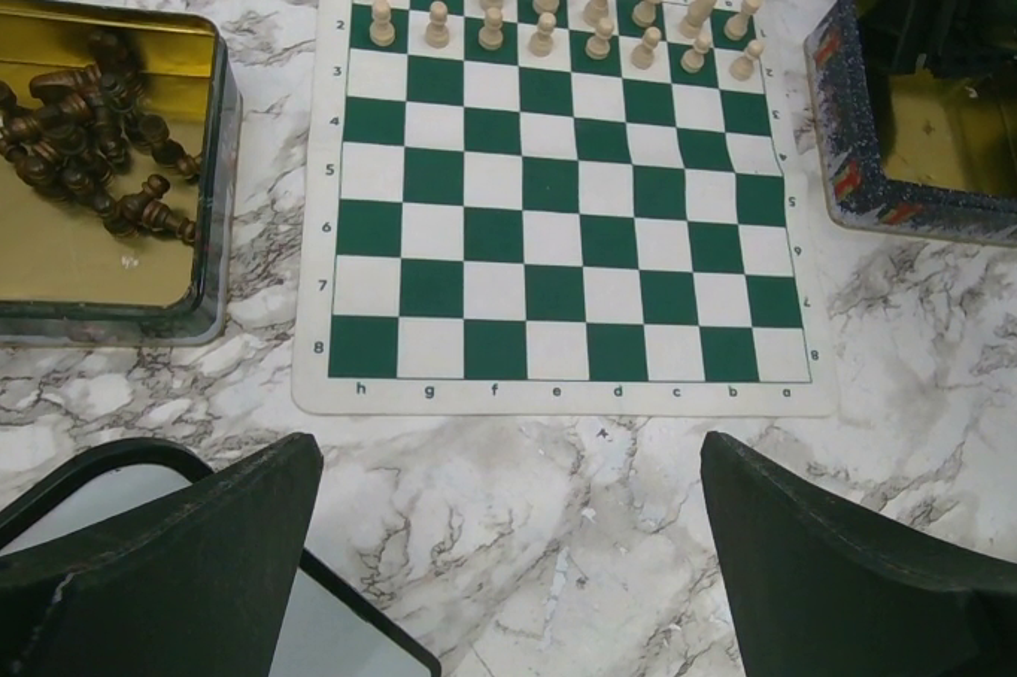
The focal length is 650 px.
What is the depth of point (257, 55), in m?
0.403
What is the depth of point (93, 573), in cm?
7.3
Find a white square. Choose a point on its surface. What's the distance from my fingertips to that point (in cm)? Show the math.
Where the fingertips would meet: at (508, 447), depth: about 14.9 cm
White square: at (430, 336), depth: about 37.3 cm
Forward = object depth - fingertip depth = 37.3 - 14.9 = 22.4 cm
Right of the fingertips: about -5.6 cm
Down from the fingertips: about -3.6 cm
Straight-line distance = sqrt(forward^2 + right^2 + down^2) = sqrt(22.4^2 + (-5.6)^2 + (-3.6)^2) = 23.4 cm
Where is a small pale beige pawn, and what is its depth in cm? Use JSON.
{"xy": [641, 55], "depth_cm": 45.4}
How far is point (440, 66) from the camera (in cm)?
42.6
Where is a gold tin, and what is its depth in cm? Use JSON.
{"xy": [18, 272], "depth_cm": 33.5}
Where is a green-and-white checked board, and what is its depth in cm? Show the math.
Position in the image: (558, 269)
Opposite edges: (307, 208), (805, 208)
Apparent size = 805 - 307 = 498 px
Real size: about 33.1 cm
Depth = focal length * real size / apparent size = 650 * 33.1 / 498 = 43.2 cm
